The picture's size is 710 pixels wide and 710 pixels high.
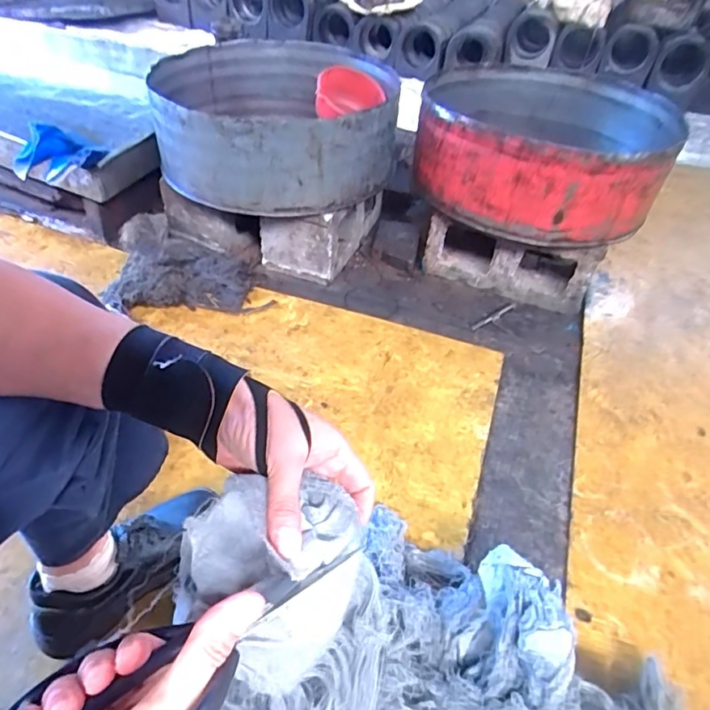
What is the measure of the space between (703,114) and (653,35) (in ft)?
1.438

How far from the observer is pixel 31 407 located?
0.342 m

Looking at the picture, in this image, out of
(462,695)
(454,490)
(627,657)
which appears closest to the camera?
(462,695)

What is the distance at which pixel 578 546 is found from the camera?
0.778 meters

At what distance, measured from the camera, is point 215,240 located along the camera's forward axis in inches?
48.66

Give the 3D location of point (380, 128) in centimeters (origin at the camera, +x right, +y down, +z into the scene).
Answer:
(5.3, -46.8, 105.5)

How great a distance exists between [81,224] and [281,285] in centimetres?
55.0

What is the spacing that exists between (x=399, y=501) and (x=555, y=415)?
35.9 centimetres

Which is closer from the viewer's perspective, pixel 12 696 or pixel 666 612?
pixel 12 696

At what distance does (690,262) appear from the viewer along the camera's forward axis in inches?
53.87

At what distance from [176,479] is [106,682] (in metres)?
0.611

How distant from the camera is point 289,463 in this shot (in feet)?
1.028

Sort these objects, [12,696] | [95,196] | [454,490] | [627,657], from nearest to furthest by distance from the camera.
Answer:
1. [12,696]
2. [627,657]
3. [454,490]
4. [95,196]

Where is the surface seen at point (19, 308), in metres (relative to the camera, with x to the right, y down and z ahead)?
(-0.204, -0.028, 0.310)

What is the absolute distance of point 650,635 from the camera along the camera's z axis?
69.6 centimetres

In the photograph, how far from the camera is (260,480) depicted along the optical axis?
328 mm

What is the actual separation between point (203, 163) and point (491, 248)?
669 millimetres

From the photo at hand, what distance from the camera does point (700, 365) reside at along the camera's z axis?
107.9 cm

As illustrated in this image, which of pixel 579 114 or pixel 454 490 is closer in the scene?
pixel 454 490

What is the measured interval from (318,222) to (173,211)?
39.1cm

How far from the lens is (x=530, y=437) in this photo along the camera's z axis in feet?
3.024

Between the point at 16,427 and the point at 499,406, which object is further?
the point at 499,406

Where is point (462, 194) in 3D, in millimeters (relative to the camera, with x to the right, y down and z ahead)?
(222, -329, 1050)
